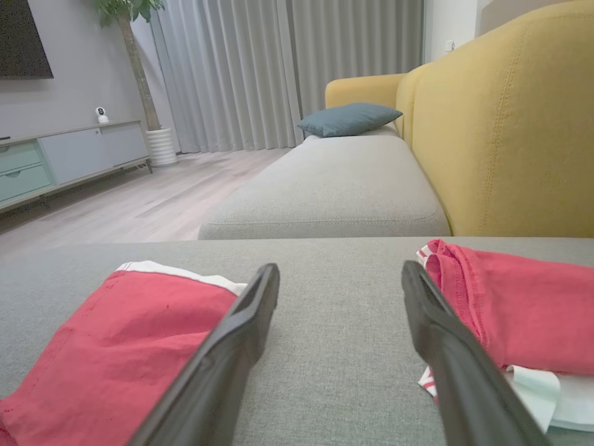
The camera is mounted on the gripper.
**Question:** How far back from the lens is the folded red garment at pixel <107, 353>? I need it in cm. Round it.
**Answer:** 20 centimetres.

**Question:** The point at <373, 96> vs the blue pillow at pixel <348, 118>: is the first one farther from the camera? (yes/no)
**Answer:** Yes.

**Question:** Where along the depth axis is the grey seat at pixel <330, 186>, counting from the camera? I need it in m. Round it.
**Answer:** 0.73 metres.

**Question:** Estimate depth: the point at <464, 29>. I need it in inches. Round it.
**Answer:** 66 inches.

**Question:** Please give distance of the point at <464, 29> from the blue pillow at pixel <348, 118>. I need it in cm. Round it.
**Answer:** 84 centimetres.

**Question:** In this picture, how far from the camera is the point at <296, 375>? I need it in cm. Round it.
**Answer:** 22 centimetres.

